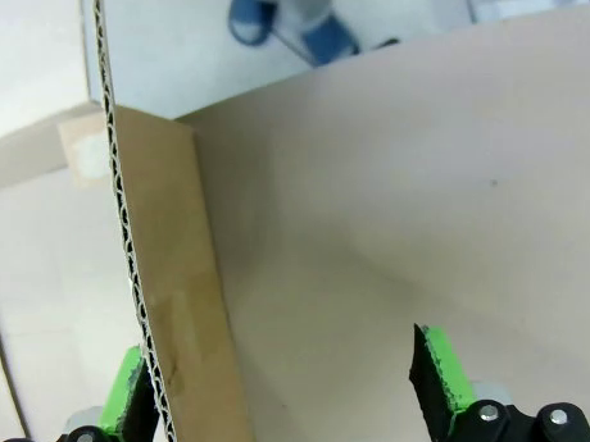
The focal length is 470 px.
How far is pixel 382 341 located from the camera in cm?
25.3

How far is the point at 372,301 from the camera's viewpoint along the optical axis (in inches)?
10.01

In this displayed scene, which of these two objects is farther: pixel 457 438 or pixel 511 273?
pixel 511 273

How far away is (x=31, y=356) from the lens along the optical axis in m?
0.297

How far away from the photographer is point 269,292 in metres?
0.272

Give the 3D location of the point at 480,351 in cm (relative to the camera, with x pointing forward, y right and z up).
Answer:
(23.7, 10.3, -7.0)

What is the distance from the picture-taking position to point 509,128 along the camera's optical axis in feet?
0.756

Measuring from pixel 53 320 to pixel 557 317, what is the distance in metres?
0.317

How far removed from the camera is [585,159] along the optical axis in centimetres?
21.8

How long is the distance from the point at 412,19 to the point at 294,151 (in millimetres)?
822

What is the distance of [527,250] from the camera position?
22.9 cm

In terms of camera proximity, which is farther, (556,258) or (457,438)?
(556,258)

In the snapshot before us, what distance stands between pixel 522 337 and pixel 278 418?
152 mm

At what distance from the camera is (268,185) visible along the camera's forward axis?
10.68 inches

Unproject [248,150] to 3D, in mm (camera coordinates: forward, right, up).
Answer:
(274, -27, 42)

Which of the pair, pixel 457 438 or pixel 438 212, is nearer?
pixel 457 438

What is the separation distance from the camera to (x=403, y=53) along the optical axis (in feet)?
0.808

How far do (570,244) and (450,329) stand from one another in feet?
0.265

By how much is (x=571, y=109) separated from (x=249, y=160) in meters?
0.187

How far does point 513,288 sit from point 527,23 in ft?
0.481

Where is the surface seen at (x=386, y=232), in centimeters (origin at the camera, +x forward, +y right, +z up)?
(25.2, 5.0, -0.6)
